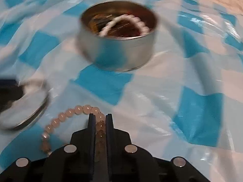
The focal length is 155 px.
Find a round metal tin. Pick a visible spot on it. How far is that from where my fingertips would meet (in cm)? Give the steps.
Where the fingertips would meet: pixel (102, 124), depth ≈ 12.9 cm
Round metal tin: pixel (117, 54), depth ≈ 16.3 cm
Forward = object depth - fingertip depth = 16.3 - 12.9 = 3.4 cm
Right of the fingertips ≈ 1.7 cm
Down from the fingertips ≈ -6.6 cm
Distance = √(forward² + right² + down²) = √(3.4² + 1.7² + (-6.6)²) = 7.6 cm
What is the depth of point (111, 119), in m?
0.110
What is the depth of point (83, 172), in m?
0.065
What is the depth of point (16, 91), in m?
0.141
